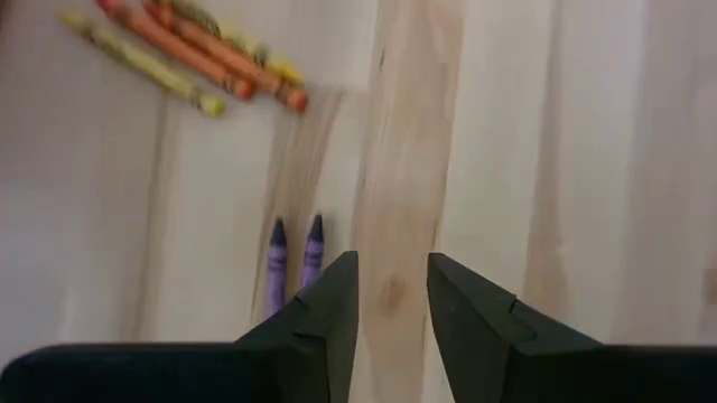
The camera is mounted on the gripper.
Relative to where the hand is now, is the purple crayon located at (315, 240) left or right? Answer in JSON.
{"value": "left"}
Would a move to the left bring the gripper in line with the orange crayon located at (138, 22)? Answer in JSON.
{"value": true}
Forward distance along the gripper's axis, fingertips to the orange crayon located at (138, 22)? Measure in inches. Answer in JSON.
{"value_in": 3.6}
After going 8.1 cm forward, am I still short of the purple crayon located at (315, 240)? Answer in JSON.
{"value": false}
